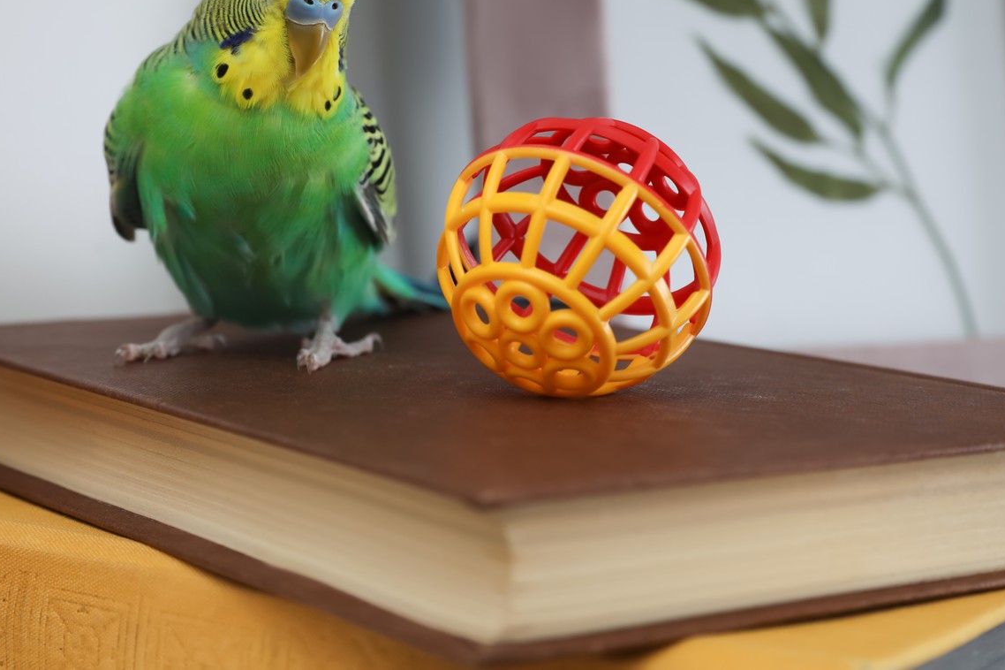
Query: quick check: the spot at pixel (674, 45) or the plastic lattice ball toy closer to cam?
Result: the plastic lattice ball toy
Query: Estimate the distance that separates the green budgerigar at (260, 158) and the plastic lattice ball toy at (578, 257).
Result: about 0.097 m
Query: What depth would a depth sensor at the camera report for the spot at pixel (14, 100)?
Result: about 0.512 m
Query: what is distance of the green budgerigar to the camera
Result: about 0.404 m
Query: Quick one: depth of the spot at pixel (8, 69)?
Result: about 0.510 m
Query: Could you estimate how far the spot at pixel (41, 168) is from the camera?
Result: about 0.517 m
